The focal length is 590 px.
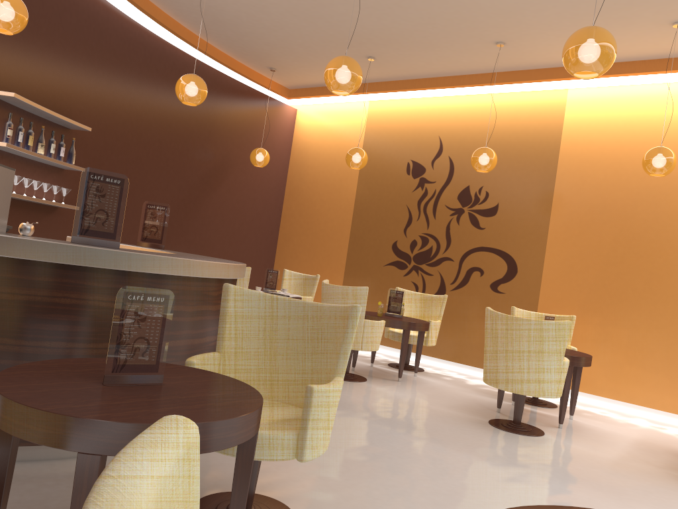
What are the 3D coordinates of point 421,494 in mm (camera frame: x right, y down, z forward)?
(458, 1329, 3259)

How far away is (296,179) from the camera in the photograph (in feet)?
33.3

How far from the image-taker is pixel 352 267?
9.28 m

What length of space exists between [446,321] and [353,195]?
2570mm

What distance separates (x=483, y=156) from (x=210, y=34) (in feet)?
13.2

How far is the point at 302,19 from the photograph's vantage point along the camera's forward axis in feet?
22.8

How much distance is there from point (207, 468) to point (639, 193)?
6.01m

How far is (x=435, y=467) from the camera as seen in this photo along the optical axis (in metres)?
3.76

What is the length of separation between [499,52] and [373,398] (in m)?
4.38

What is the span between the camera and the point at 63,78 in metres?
6.22

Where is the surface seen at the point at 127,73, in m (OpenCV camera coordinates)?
(-2.60, -2.21, 7.21)

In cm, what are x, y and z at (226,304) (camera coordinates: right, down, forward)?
(-56, 25, 293)

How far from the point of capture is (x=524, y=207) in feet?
25.4

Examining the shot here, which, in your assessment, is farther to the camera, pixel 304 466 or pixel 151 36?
pixel 151 36

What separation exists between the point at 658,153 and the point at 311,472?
4.48 m

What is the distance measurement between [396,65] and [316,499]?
20.9ft

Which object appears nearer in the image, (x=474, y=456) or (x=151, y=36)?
(x=474, y=456)

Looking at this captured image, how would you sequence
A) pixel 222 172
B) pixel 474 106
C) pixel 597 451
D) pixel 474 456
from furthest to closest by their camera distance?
pixel 222 172 → pixel 474 106 → pixel 597 451 → pixel 474 456

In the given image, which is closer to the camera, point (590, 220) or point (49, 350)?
point (49, 350)

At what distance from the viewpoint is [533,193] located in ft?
25.3

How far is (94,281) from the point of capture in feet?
9.87

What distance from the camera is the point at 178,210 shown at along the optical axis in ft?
27.4

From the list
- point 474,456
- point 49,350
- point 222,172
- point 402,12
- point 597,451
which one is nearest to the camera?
point 49,350
